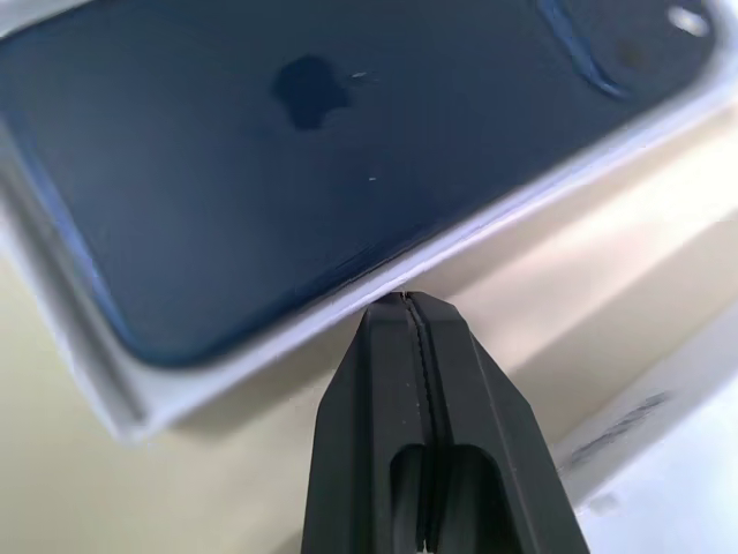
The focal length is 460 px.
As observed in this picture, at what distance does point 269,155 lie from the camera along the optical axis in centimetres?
9.6

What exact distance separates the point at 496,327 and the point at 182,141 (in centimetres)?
8.7

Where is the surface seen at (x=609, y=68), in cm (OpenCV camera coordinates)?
(5.9, -5.0, 10.8)

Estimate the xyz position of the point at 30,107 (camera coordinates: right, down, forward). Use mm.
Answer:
(-72, -36, 97)

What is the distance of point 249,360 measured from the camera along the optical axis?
0.092 m

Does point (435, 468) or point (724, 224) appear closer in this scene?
point (435, 468)

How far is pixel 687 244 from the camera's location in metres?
0.129

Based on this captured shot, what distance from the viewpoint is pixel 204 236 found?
9.2 centimetres

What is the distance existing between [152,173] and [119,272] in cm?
2.1

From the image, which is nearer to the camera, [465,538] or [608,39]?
[465,538]

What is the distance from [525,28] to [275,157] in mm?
68

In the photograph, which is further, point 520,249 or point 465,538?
point 520,249

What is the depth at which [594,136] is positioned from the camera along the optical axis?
0.108m

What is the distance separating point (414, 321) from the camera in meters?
0.079

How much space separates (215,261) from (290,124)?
33 millimetres

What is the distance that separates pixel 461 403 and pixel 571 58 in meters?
0.092

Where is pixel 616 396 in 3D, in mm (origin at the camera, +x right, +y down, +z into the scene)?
(66, 31, 118)

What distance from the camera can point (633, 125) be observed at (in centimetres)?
10.8

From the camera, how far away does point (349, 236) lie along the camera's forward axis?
9.4 centimetres

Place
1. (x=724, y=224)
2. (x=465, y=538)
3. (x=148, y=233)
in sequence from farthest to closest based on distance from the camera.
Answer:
(x=724, y=224) → (x=148, y=233) → (x=465, y=538)

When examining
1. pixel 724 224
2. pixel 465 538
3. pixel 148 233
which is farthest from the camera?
pixel 724 224

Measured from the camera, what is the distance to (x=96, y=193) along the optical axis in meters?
0.093

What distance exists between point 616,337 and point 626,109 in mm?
58
